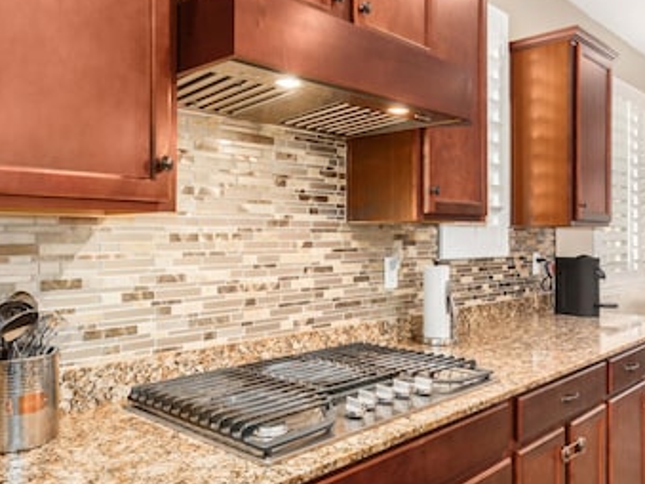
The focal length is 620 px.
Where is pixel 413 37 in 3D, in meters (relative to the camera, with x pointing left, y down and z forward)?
(-0.27, -0.61, 1.85)

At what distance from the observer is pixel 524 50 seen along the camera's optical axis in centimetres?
309

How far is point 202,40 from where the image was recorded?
1258 millimetres

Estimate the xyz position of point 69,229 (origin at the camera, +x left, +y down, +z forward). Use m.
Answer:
(0.60, -0.03, 1.45)

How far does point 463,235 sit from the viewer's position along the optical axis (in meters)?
2.82

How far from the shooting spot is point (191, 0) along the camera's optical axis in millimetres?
1289

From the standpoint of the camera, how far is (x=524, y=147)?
310 cm

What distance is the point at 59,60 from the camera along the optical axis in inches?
43.5

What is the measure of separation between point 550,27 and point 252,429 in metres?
3.33

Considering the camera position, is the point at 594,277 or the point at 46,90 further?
the point at 594,277

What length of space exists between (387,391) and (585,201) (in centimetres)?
196

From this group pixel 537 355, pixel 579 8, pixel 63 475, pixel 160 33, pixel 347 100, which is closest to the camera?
pixel 63 475

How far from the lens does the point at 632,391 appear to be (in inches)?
101

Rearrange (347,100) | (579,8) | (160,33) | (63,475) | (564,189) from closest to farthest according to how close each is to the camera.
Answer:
1. (63,475)
2. (160,33)
3. (347,100)
4. (564,189)
5. (579,8)

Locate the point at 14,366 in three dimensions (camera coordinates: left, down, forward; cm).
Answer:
(59, 24, 116)

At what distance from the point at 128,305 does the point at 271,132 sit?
2.38 ft

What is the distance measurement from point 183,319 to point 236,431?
55cm

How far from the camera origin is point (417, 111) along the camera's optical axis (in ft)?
5.77

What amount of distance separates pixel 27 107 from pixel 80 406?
73 centimetres

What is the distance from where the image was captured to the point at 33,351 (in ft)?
4.05

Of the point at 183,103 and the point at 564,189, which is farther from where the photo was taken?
the point at 564,189

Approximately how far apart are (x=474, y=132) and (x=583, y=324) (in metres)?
1.16

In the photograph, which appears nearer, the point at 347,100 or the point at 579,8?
the point at 347,100
